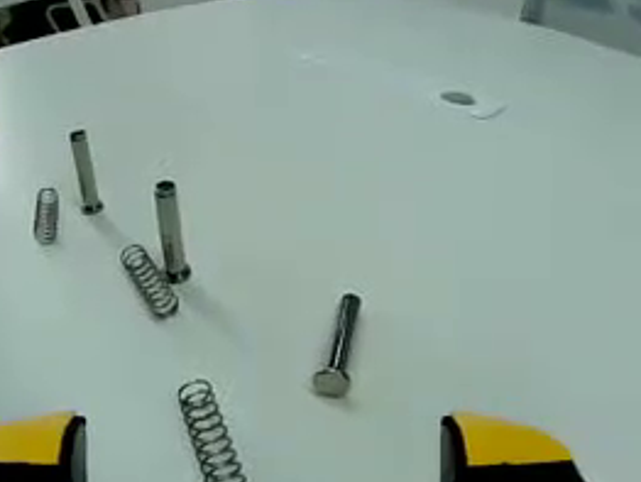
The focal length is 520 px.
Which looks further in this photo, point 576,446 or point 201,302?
point 201,302

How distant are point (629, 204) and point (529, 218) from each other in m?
0.108

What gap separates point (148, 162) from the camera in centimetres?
39.2

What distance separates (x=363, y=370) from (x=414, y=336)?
0.036 meters

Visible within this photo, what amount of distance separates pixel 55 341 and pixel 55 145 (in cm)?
24.8

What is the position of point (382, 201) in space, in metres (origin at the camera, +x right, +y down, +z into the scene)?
(0.044, -0.027, 0.358)

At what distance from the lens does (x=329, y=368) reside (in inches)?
8.62

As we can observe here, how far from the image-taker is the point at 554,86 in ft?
1.973

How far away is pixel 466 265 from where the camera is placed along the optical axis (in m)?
0.303

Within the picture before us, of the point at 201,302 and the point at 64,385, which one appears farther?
the point at 201,302

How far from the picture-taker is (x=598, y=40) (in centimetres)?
87.5

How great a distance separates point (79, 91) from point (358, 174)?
1.172 ft

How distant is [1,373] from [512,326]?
0.261m

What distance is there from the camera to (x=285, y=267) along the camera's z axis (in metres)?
0.296

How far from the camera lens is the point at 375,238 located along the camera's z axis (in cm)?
32.2

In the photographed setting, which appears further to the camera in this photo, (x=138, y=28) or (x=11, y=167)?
(x=138, y=28)

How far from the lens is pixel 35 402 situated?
0.203 meters

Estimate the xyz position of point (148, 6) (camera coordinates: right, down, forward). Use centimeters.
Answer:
(-146.0, -200.0, 392.2)

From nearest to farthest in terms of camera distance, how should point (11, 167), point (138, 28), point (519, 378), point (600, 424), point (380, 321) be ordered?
point (600, 424) < point (519, 378) < point (380, 321) < point (11, 167) < point (138, 28)

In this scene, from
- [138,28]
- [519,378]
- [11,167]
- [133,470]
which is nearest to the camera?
[133,470]

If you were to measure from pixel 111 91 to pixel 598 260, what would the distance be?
1.659ft

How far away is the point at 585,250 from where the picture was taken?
31.8 centimetres

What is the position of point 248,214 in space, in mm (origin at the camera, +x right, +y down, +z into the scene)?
(-48, -18, 340)
